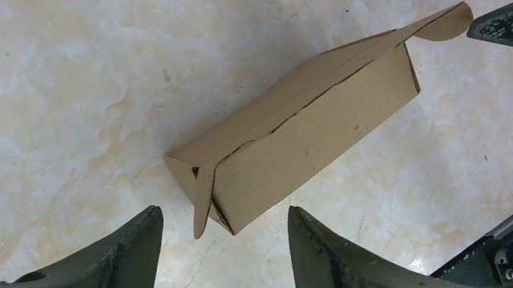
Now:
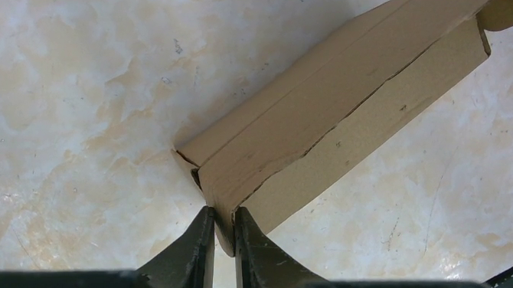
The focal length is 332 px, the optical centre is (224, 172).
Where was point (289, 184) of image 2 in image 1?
[271, 177]
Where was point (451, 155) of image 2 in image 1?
[401, 156]
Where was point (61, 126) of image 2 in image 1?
[67, 147]
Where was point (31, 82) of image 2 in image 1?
[40, 110]
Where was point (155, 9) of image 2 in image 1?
[146, 46]
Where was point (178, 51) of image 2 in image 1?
[167, 79]
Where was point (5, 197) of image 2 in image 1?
[17, 214]
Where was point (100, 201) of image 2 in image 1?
[104, 213]
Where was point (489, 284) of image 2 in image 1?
[447, 267]
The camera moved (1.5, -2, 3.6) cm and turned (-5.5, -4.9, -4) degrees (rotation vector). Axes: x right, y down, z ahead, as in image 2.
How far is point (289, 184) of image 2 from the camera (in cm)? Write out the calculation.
Same point in image 1: (271, 177)
Lens distortion: small
Without the rotation = (271, 177) rotated by (5.5, 4.9, 4) degrees = (301, 149)
Disparity in y = 149 - 184 = -35 px
Pixels from centre = 149 - 172 = -23 px
Depth = (focal length * move down - pixels from centre * move ahead) / disparity = (332 * (-2) - (-23) * 3.6) / (-35) = (-664 - (-82.8)) / (-35) = -581.2 / (-35) = 16.6 cm
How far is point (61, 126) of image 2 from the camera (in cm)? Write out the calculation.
Same point in image 1: (67, 147)
Lens distortion: small
Without the rotation = (67, 147) rotated by (5.5, 4.9, 4) degrees = (102, 106)
Disparity in x = 102 - 61 = 41 px
Pixels from centre = 102 - 224 = -122 px
Depth = (focal length * move right - pixels from centre * move ahead) / disparity = (332 * 1.5 - (-122) * 3.6) / 41 = (498 - (-439.2)) / 41 = 937.2 / 41 = 22.9 cm
